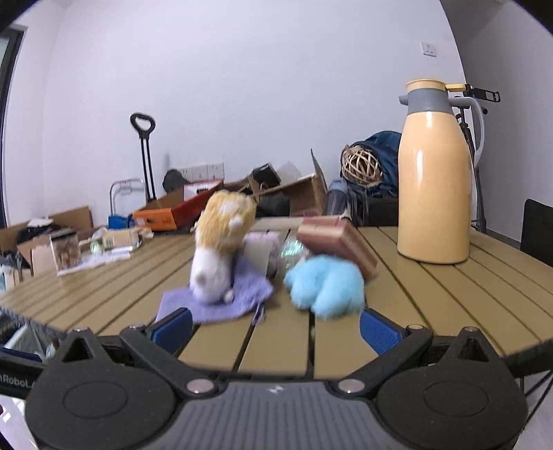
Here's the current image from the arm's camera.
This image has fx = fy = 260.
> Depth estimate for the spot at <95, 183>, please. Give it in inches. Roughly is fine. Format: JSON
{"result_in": 52}
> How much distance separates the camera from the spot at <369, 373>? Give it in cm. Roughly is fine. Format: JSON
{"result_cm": 6}
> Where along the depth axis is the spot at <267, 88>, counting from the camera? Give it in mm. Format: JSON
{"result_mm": 1110}
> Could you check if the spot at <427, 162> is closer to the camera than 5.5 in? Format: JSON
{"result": false}
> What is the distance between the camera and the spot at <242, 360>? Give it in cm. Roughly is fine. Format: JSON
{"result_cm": 20}
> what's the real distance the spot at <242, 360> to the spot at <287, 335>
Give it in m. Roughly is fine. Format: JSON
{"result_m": 0.05}
